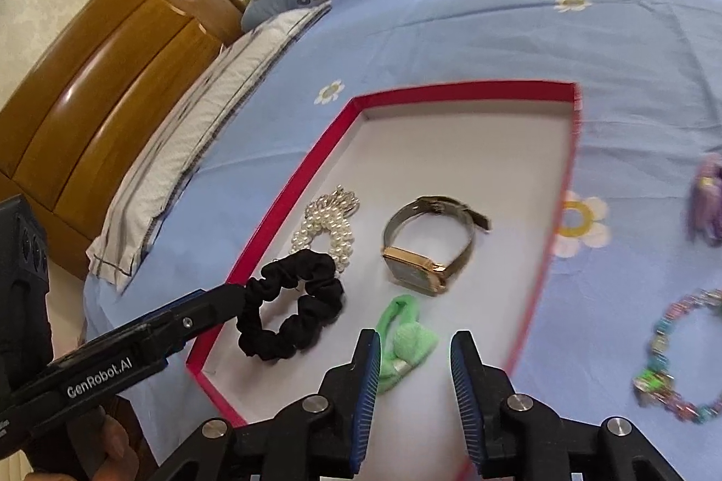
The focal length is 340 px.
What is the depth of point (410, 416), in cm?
15.8
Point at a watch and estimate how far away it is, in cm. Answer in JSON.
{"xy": [416, 270], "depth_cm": 18.0}
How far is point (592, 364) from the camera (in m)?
0.14
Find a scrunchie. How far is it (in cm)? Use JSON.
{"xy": [321, 303], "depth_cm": 19.9}
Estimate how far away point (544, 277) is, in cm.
16.7
